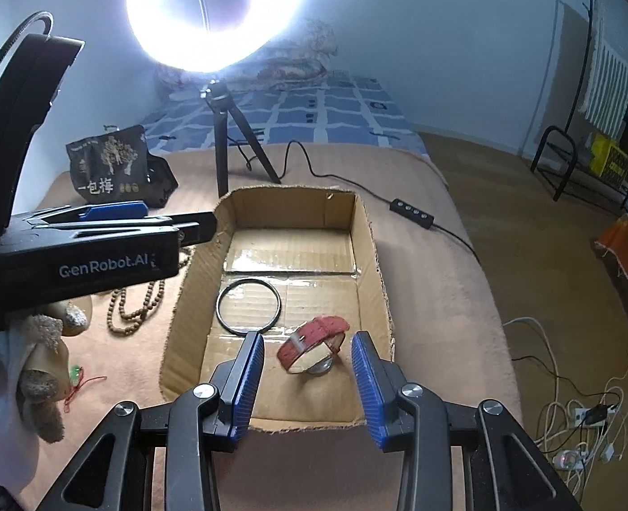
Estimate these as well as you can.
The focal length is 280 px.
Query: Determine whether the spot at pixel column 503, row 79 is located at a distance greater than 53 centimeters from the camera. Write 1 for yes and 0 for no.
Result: 1
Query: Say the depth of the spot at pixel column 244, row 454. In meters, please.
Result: It's about 0.182 meters away.
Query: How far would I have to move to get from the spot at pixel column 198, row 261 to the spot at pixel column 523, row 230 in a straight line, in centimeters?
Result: Somewhere around 118.9 centimeters.
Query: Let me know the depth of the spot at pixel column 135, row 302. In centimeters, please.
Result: Maybe 28.2 centimeters.
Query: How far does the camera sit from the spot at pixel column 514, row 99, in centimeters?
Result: Approximately 119.8 centimeters.
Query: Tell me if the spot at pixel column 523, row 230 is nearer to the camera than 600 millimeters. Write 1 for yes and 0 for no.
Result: 0
